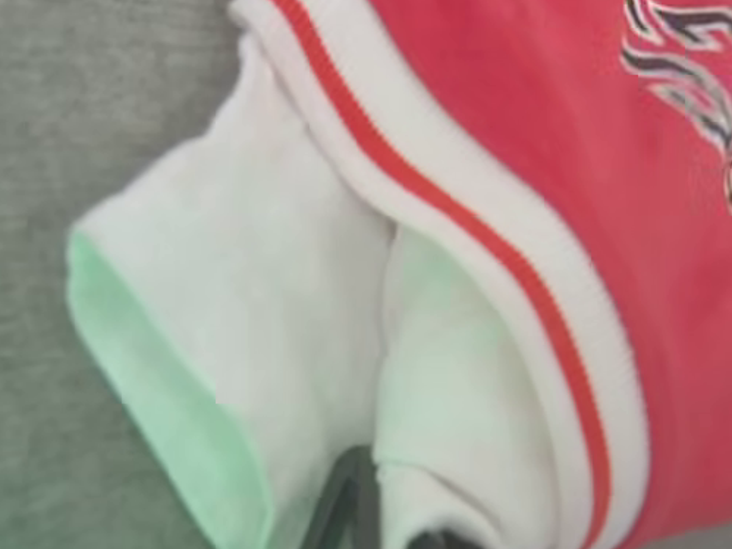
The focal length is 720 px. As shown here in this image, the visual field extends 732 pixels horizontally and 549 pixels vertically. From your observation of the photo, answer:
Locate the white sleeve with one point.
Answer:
[229,267]

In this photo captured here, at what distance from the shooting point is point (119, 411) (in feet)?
0.29

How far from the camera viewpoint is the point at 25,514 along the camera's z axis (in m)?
0.08

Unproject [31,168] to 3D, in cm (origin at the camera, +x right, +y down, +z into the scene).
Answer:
(-4.0, -1.2, 9.2)

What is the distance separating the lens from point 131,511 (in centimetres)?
8.5

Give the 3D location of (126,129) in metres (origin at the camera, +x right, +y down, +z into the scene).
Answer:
(-0.031, -0.019, 0.101)

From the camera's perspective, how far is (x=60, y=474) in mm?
82

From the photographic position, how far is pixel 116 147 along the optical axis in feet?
0.33

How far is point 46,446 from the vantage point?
0.268ft

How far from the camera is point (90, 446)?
3.32 inches

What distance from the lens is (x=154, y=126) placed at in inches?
4.08
